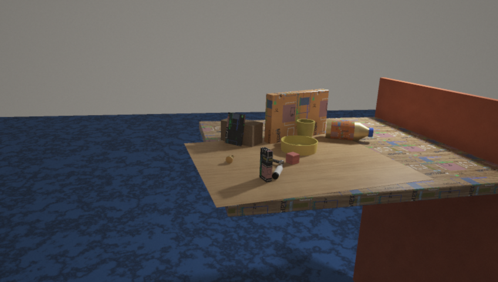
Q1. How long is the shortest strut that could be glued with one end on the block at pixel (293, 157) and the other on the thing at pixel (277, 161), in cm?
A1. 1.9 cm

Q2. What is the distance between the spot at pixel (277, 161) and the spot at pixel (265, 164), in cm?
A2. 11.9 cm

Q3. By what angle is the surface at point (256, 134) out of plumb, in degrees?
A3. 0 deg

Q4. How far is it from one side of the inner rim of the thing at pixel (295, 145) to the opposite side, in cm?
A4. 10.0 cm

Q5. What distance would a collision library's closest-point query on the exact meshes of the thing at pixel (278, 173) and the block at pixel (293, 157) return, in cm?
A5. 3.0 cm

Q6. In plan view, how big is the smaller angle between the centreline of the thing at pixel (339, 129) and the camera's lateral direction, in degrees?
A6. 14 deg

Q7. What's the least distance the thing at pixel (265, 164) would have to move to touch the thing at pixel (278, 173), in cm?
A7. 0.8 cm

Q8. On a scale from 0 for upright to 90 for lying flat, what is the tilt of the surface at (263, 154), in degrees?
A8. 0 deg

